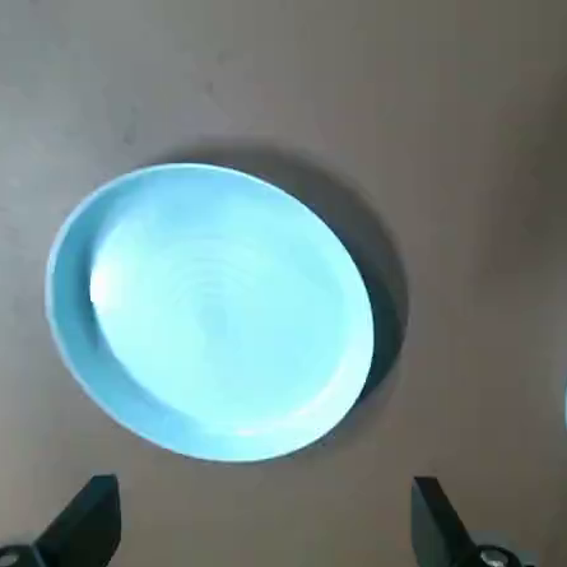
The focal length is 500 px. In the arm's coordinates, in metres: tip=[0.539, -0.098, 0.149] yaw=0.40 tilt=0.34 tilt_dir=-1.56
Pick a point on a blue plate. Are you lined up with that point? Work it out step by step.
Blue plate: pixel (210, 317)
Where the gripper would land: (314, 300)
Offset right in the picture ≈ -0.062 m
Offset up in the picture ≈ -0.016 m
Picture right, in the arm's axes = (cos(yaw), sin(yaw)) = (cos(0.40), sin(0.40)) = (0.921, 0.389)
Picture up, in the arm's axes = (-sin(yaw), cos(yaw)) = (-0.389, 0.921)
Move = offset right × picture right + offset up × picture up = -0.062 × (0.921, 0.389) + (-0.016) × (-0.389, 0.921) = (-0.051, -0.039) m
Target = tip + move = (0.539, -0.098) + (-0.051, -0.039) = (0.488, -0.137) m
Distance to move = √((-0.051)² + (-0.039)²) = 0.064 m
Lined up (within 0.02 m)? 0.064 ≥ 0.02, so no
